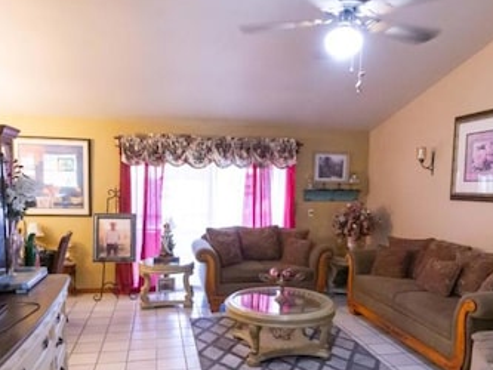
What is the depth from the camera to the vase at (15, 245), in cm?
248.6
